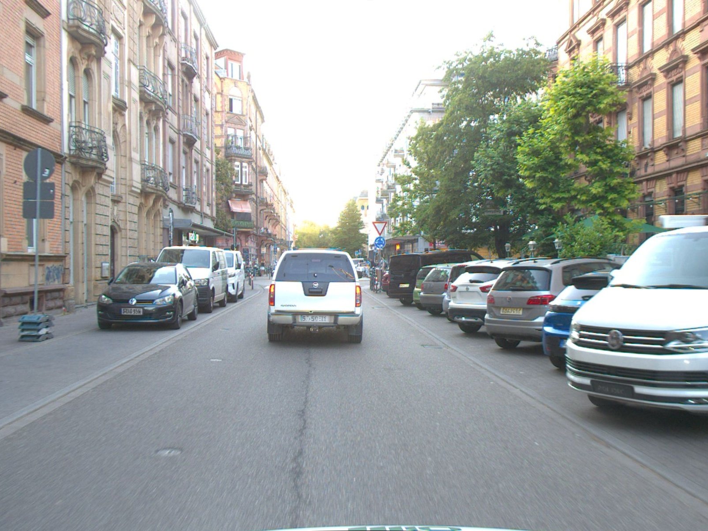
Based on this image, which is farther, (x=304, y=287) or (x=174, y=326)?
(x=174, y=326)

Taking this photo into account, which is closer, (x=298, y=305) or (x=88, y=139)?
(x=298, y=305)

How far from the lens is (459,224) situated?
118ft

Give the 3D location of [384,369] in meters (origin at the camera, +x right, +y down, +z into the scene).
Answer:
(0.46, 1.48, 10.73)

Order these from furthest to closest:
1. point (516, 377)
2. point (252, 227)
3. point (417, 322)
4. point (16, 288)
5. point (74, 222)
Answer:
point (252, 227), point (74, 222), point (417, 322), point (16, 288), point (516, 377)

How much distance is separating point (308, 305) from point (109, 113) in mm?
14296

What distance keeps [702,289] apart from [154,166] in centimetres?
2742

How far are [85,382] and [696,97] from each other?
2245 centimetres

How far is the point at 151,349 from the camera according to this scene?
1252cm

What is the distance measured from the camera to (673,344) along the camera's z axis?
6.45 m

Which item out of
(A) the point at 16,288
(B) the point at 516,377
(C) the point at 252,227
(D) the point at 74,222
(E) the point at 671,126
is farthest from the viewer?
(C) the point at 252,227

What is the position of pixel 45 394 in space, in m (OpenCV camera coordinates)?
(-3.53, 1.41, 8.25)

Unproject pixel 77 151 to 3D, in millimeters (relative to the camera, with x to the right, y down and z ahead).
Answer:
(-8316, -3278, 21611)

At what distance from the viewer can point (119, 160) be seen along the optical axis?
2641 centimetres

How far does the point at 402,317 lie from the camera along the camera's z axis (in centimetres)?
2138

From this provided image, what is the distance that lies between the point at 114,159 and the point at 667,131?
19.8 metres

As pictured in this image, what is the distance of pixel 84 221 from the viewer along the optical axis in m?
21.7

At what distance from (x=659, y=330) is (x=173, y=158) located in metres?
32.2

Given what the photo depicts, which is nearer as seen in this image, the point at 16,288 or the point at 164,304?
the point at 164,304

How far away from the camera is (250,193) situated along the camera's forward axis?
71.4 m

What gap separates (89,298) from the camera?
22921 mm

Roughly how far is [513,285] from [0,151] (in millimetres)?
11616

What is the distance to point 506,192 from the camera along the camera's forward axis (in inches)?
1253
